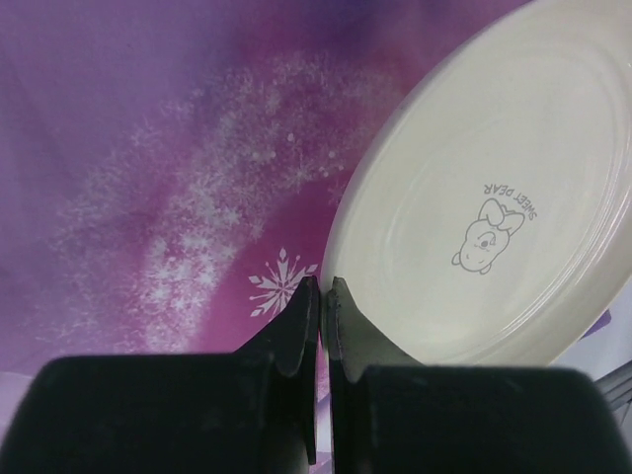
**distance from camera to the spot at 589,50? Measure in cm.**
15.2 cm

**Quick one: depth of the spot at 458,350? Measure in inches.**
8.3 in

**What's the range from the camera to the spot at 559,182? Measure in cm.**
18.3 cm

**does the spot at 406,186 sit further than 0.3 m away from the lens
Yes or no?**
no

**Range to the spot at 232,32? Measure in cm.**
15.1 cm

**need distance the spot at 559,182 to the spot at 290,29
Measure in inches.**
5.6 in

